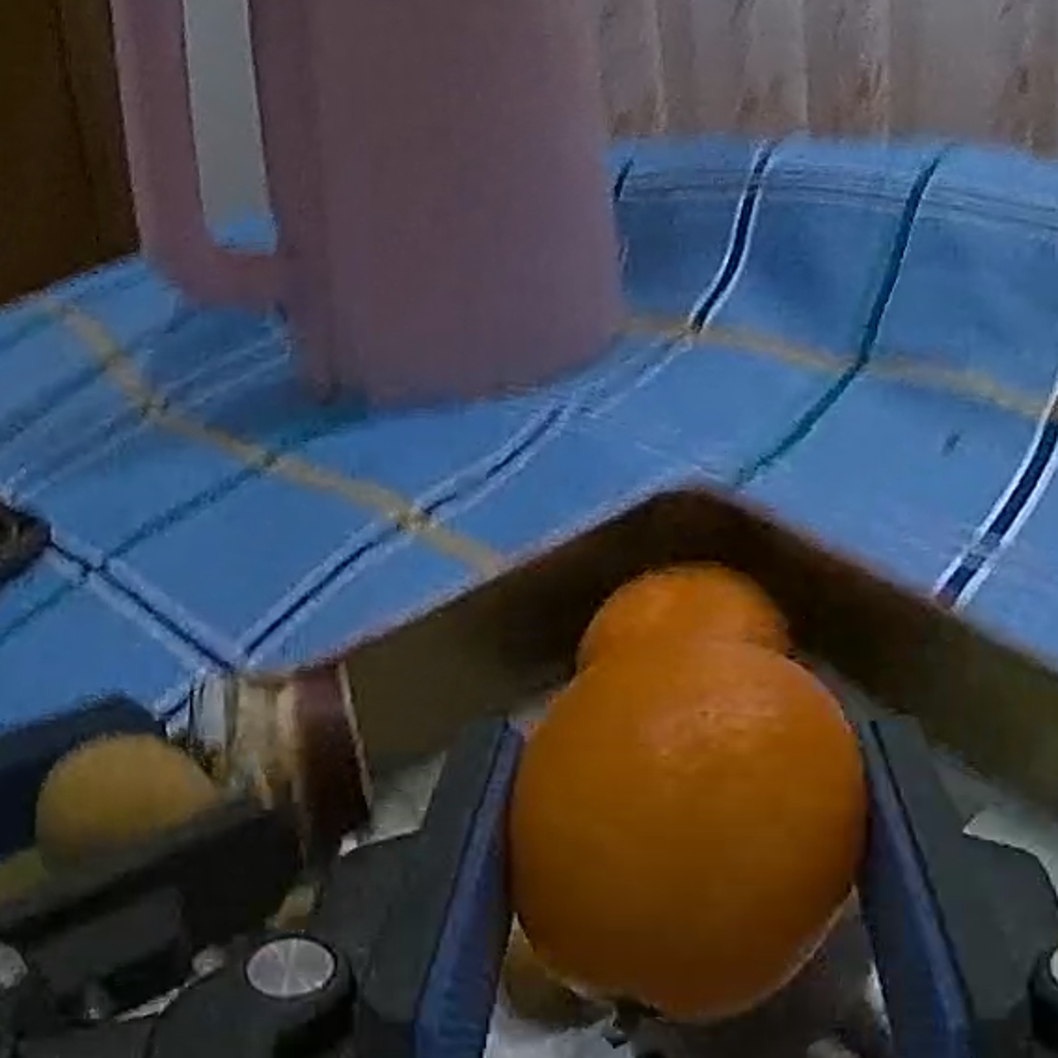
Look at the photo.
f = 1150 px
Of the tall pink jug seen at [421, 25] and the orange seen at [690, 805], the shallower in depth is the orange.
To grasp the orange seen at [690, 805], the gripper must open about 3.3 cm.
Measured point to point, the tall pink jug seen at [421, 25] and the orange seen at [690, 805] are 32.8 cm apart.
